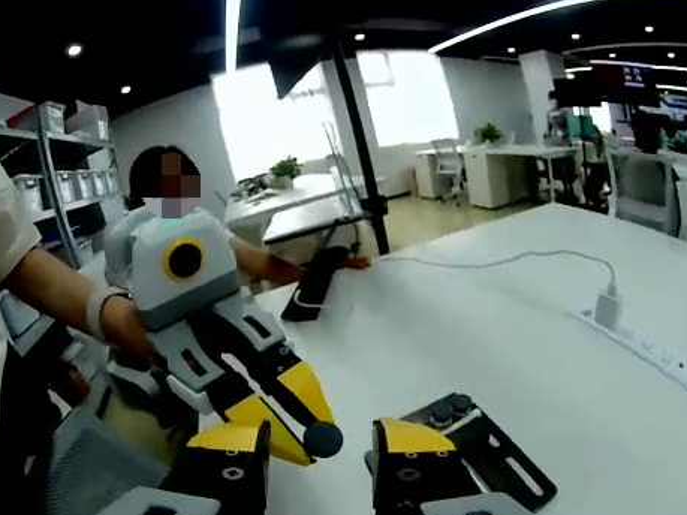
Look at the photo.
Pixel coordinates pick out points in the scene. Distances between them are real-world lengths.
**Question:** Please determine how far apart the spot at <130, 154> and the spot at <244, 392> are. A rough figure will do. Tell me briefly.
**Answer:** About 5.0 metres apart.

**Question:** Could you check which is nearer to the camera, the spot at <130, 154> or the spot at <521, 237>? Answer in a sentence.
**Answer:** The spot at <521, 237> is nearer.

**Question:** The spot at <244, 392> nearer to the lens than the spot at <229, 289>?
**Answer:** Yes.

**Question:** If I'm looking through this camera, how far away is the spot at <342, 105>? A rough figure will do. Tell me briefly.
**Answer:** About 4.3 metres.

